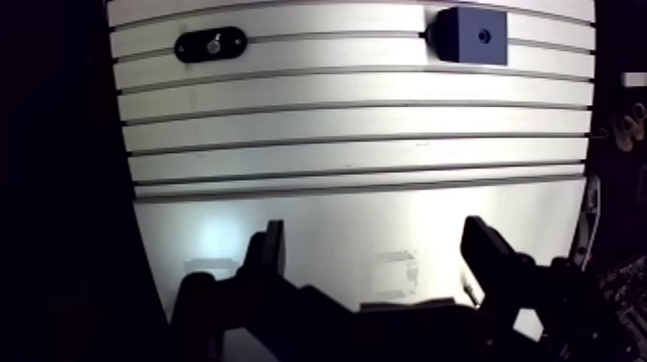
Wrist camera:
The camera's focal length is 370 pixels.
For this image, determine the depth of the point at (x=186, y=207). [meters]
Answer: 0.55 m
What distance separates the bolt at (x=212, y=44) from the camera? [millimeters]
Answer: 430 mm
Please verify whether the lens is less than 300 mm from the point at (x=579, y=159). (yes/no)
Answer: no
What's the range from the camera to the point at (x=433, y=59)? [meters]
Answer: 0.49 m
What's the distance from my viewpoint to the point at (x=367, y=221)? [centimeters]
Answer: 56 cm
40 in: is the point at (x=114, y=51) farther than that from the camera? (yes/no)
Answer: no
